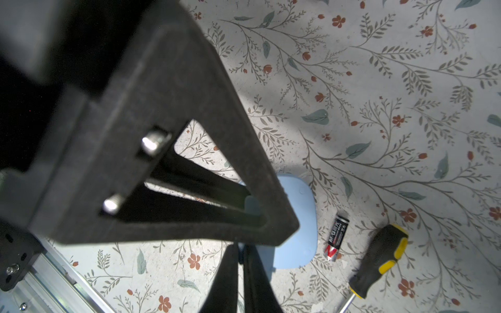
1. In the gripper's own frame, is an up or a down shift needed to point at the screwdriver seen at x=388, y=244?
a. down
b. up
a.
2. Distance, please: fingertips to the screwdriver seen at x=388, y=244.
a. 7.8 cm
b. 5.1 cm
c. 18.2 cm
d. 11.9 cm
c.
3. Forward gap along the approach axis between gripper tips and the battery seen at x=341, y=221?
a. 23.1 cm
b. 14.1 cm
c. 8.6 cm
c.
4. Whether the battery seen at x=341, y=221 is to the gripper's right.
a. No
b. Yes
b.
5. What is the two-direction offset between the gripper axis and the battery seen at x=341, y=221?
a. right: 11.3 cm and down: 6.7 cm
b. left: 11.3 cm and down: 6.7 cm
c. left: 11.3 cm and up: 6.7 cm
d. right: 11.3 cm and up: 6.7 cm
a.
